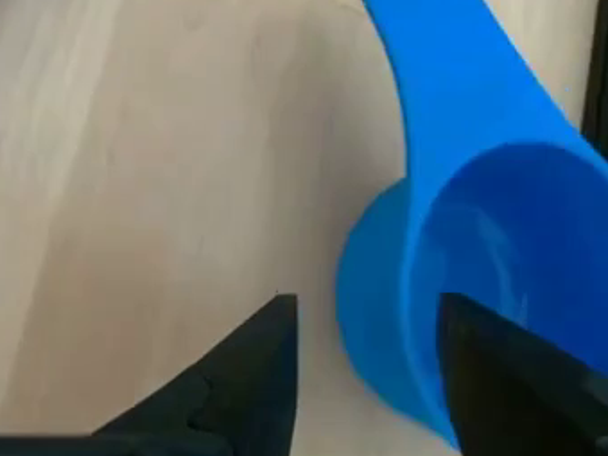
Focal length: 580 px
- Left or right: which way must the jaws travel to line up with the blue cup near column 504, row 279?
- Right
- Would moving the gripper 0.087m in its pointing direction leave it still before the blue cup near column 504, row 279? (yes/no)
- No
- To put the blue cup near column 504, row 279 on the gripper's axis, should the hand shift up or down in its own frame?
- Down
